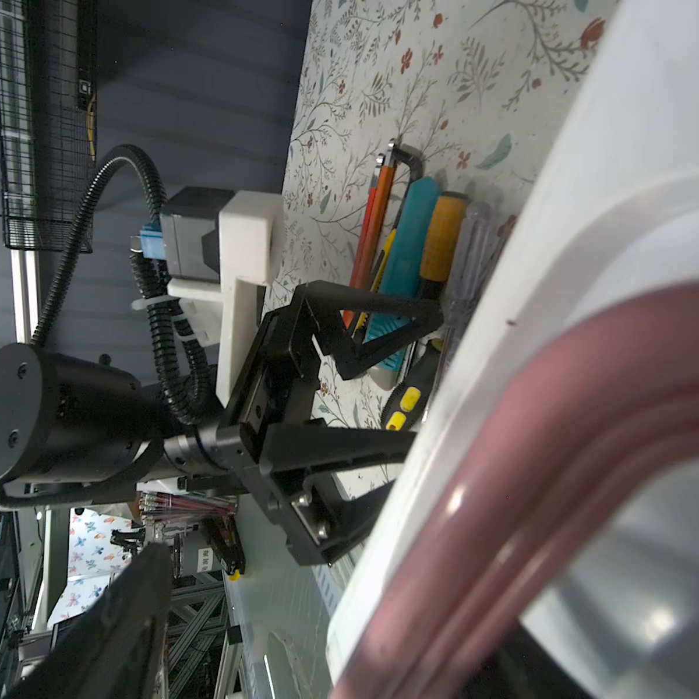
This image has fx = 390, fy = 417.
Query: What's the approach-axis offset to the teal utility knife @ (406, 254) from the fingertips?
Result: 237 mm.
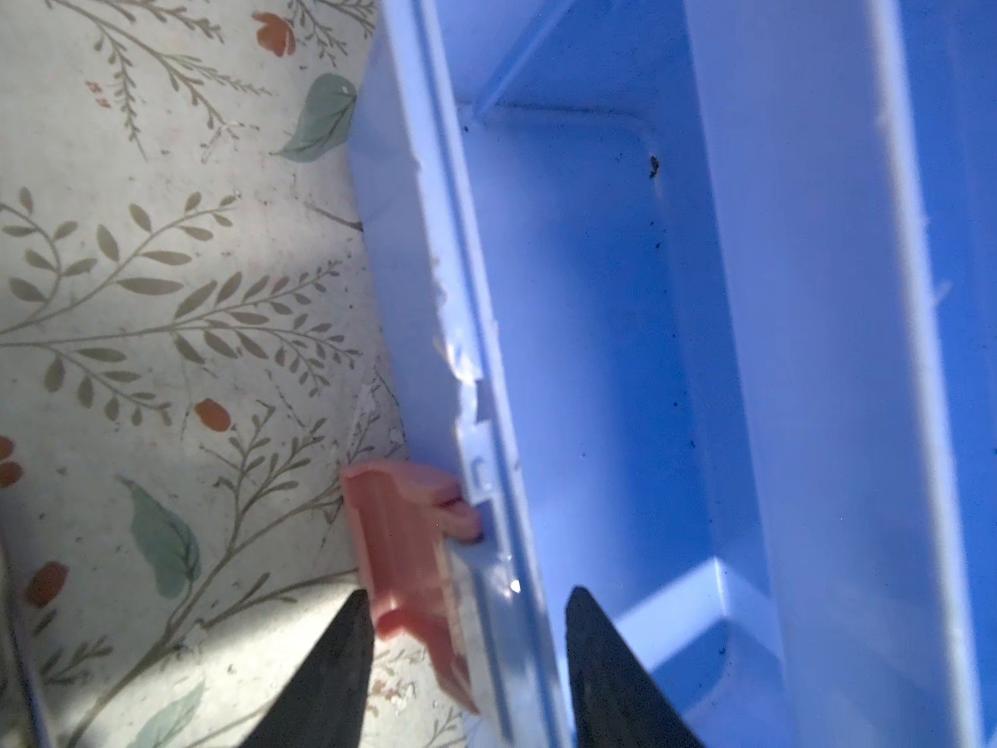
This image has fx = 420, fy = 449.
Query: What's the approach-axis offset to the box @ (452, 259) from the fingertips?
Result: 16 mm.
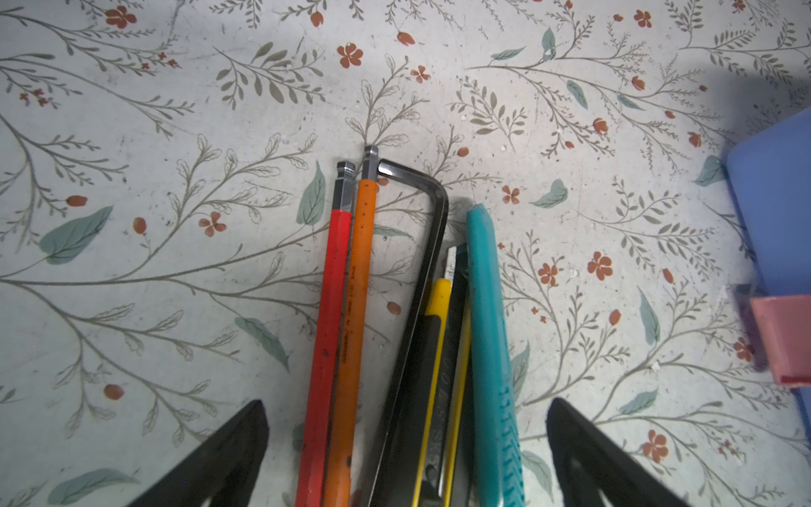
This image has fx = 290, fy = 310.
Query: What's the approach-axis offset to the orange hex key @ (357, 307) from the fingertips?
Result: 54 mm.
